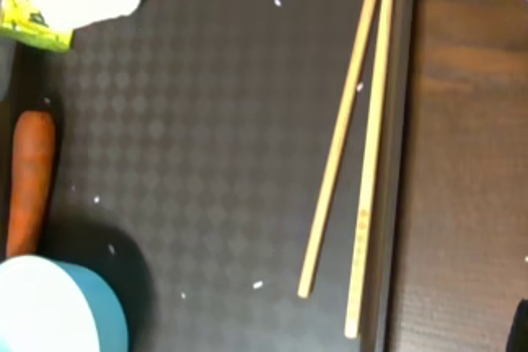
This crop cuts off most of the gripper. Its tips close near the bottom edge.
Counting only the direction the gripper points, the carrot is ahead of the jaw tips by 28.9 centimetres.
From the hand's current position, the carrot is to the left.
